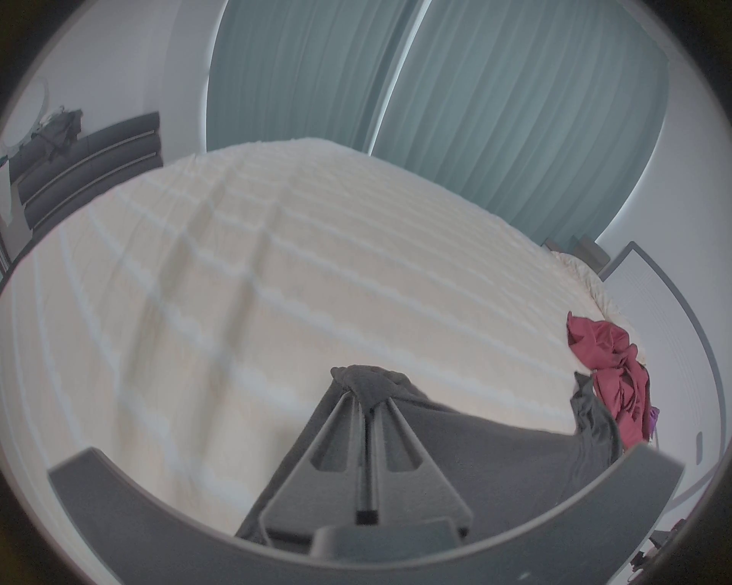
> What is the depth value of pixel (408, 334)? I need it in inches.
8.0 inches
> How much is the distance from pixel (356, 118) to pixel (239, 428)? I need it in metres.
1.472 metres
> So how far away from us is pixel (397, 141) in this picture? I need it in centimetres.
103.0 centimetres
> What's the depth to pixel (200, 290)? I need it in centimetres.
15.7 centimetres
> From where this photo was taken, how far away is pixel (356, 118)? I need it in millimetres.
986 millimetres
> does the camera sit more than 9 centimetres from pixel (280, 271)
Yes
